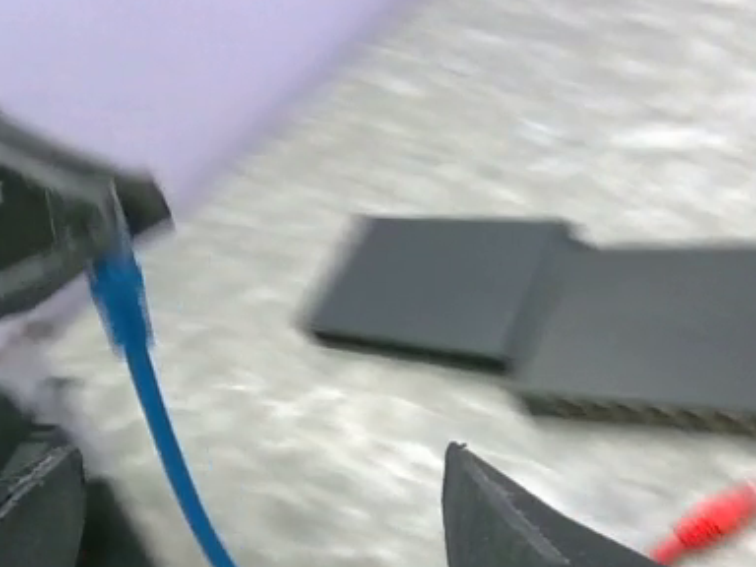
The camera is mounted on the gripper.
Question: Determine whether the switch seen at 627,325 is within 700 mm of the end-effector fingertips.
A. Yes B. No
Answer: A.

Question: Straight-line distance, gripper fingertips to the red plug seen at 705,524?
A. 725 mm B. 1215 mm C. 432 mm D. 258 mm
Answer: D.

